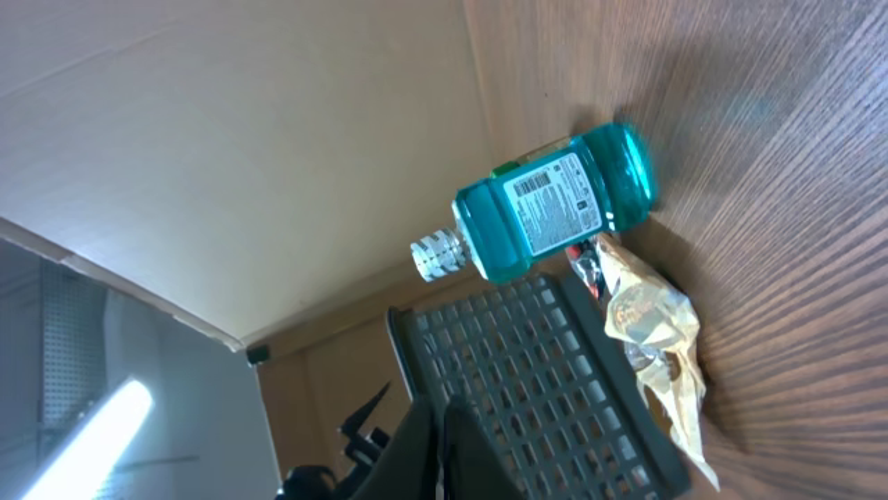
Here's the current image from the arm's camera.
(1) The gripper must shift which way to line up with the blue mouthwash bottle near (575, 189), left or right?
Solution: right
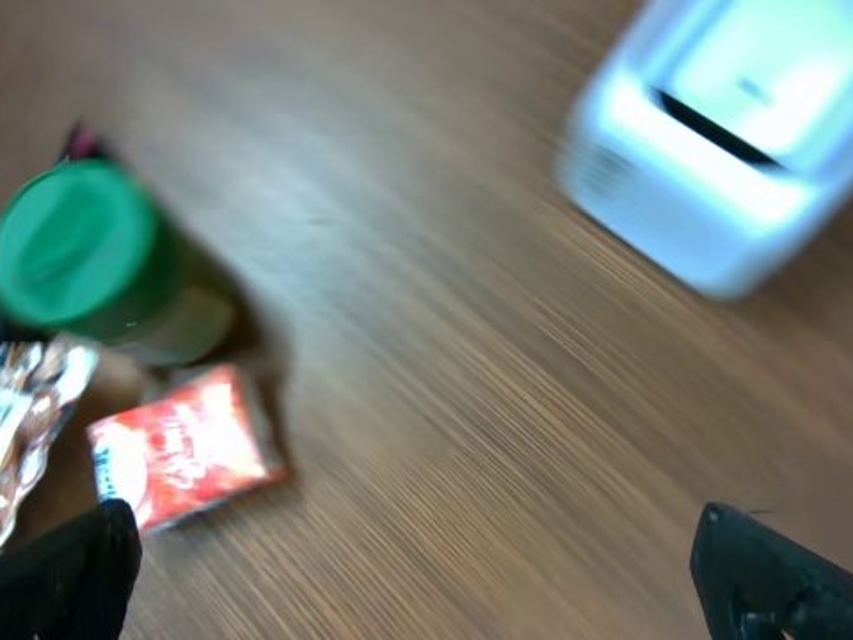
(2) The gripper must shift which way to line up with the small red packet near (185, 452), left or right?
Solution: left
